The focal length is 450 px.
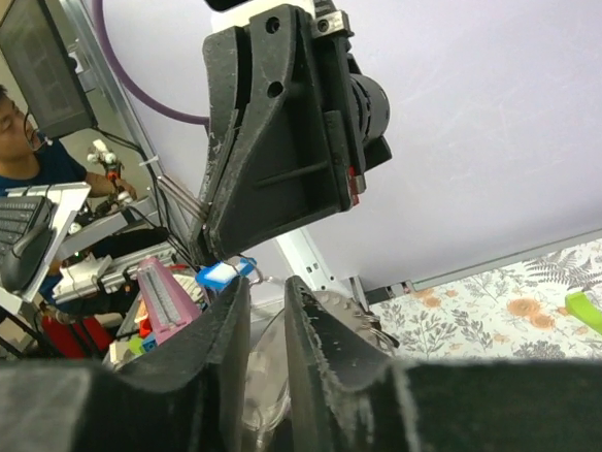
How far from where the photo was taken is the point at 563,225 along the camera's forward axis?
2.970 feet

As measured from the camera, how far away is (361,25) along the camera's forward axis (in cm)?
74.5

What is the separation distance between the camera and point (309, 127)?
0.215m

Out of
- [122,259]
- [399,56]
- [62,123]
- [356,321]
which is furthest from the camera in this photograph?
[122,259]

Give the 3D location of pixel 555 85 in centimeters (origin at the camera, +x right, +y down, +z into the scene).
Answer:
(43.5, -24.2, 79.5)

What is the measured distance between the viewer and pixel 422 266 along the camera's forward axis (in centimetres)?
93.4

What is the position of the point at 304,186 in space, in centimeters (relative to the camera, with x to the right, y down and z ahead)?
(0.1, -1.9, 21.9)

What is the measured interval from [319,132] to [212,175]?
5.9cm

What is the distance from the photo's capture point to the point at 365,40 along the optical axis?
0.755 meters

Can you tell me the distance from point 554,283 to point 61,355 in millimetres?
2523

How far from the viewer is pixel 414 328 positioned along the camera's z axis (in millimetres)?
745

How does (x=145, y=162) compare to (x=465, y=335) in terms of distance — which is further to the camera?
(x=145, y=162)

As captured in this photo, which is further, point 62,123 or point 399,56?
point 399,56

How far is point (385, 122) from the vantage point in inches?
12.31

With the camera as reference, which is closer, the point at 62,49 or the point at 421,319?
the point at 62,49

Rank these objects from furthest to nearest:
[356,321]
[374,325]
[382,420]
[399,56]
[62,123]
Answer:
[399,56], [62,123], [374,325], [356,321], [382,420]

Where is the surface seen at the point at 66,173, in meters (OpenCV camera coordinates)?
(-0.807, -0.179, 1.473)

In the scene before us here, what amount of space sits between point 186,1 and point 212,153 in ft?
2.072

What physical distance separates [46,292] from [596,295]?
1.483 m

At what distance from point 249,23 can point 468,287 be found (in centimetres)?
68.3

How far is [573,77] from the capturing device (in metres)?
0.792

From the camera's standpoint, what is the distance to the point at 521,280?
0.768 metres

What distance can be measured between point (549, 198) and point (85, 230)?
34.36 inches
